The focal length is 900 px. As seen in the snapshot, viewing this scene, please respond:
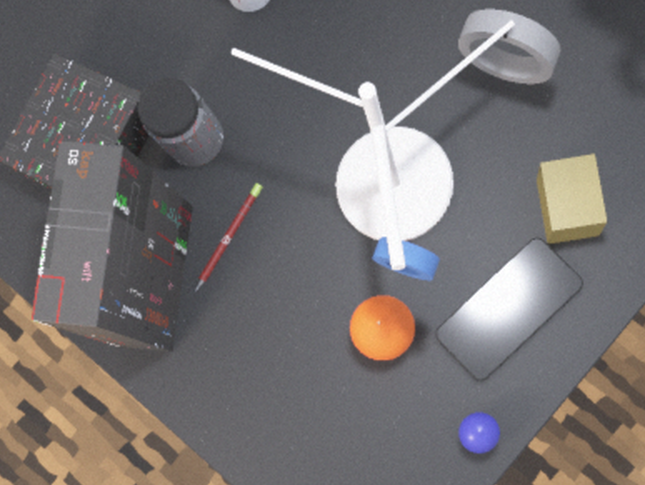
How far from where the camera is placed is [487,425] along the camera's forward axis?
0.908 m

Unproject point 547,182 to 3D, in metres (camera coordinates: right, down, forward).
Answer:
(0.234, -0.062, 0.936)

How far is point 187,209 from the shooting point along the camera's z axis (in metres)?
1.040

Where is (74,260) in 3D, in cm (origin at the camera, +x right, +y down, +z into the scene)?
(-22.5, 1.8, 83.9)

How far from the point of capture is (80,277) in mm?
835

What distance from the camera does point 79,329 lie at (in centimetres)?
86.8

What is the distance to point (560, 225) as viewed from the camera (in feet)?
3.028

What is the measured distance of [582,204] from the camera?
36.40 inches

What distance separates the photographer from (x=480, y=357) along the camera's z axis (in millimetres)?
956

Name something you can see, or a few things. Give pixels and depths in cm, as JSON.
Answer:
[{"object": "block", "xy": [570, 199], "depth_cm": 92.8}, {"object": "jar", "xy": [180, 122], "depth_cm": 96.8}]

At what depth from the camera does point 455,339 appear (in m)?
0.965

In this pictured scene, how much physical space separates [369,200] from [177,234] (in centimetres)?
21.5
